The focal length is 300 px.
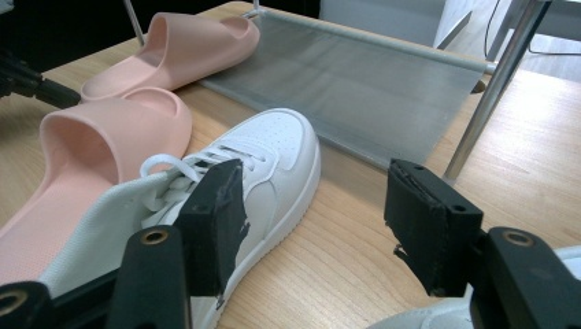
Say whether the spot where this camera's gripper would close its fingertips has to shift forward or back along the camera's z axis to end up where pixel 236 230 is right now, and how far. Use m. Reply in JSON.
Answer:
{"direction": "back", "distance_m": 0.022}

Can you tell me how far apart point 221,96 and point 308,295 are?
0.941 feet

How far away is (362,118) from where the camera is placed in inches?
13.96

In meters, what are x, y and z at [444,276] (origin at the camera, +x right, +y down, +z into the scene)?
(0.039, 0.029, 0.075)

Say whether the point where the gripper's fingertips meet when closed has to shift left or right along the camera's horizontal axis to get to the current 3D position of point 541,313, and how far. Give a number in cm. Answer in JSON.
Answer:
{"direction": "right", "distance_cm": 3.2}

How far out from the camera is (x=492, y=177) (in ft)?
0.933

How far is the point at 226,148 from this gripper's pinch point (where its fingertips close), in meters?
0.127

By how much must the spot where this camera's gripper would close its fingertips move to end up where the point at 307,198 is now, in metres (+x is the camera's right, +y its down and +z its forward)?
(0.006, 0.022, 0.140)

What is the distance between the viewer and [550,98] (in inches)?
14.45

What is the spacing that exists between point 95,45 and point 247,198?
2.837ft

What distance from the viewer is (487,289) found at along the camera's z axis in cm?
6.6

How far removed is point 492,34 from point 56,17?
2.199 m

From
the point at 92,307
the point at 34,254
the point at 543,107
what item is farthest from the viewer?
the point at 543,107

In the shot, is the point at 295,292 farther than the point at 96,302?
Yes

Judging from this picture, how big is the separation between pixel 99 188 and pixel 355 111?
0.291 m

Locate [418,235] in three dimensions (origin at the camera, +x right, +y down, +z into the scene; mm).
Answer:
(36, 20, 83)

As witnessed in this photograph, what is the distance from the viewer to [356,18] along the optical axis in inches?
70.45

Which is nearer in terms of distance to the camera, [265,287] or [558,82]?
[265,287]

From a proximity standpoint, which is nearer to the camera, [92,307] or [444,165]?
[92,307]

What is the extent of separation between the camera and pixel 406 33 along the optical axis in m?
1.683

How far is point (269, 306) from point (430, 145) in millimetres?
230

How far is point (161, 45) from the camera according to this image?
0.427 meters

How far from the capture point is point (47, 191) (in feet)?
0.907

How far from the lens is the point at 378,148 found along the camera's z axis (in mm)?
317

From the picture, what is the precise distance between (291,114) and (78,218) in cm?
21.6

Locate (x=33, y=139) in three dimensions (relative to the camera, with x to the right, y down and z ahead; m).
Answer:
(-0.313, -0.030, 0.361)

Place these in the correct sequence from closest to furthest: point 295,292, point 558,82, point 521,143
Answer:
point 295,292
point 521,143
point 558,82
